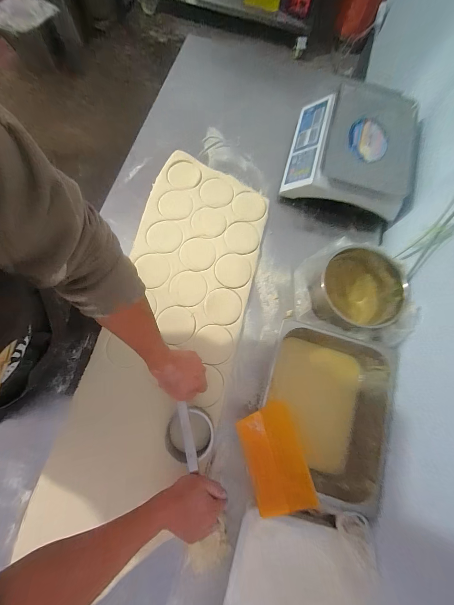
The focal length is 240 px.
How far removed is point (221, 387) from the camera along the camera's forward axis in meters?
0.582

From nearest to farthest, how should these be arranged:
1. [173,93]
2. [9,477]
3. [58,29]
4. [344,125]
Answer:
1. [9,477]
2. [344,125]
3. [173,93]
4. [58,29]

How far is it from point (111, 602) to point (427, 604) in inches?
22.92

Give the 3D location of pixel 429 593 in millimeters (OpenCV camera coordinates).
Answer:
(336, 482, 400)

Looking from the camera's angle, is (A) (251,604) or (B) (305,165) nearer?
(A) (251,604)

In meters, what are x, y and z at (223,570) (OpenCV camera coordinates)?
(-0.007, 0.530, 0.477)

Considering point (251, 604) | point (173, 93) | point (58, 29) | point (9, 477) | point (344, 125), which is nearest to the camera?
point (251, 604)

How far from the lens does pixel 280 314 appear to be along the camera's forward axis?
0.643 meters

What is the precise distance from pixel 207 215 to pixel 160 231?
0.453ft

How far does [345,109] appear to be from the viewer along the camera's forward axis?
0.697m

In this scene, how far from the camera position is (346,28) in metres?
1.773

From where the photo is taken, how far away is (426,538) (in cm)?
44.9

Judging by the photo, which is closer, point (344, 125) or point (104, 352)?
point (104, 352)

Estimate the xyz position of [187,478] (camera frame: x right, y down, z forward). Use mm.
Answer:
(-78, 342, 470)

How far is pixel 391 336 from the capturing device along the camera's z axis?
529 millimetres

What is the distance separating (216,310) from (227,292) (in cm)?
5.8

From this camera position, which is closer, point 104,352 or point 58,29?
point 104,352

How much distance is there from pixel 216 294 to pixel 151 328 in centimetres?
24.5

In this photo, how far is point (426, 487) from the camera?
1.648 ft

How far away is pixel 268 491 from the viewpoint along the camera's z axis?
464 mm

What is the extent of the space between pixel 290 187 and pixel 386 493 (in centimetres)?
78.4

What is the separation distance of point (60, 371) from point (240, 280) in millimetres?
500

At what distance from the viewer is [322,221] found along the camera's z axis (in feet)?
2.379
